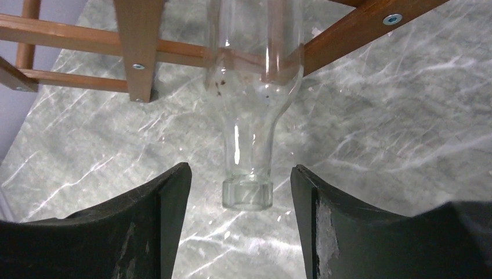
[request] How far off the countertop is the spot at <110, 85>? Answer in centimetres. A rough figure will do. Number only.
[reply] 4
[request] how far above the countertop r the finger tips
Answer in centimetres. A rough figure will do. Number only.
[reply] 7
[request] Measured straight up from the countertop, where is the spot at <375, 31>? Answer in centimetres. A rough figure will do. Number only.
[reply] 8
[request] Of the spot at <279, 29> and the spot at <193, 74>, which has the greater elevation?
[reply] spot at <279, 29>
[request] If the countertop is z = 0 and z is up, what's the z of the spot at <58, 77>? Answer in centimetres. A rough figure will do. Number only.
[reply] 7
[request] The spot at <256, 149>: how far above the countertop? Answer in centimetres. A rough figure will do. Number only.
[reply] 7
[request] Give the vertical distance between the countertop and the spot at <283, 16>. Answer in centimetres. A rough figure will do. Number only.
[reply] 8
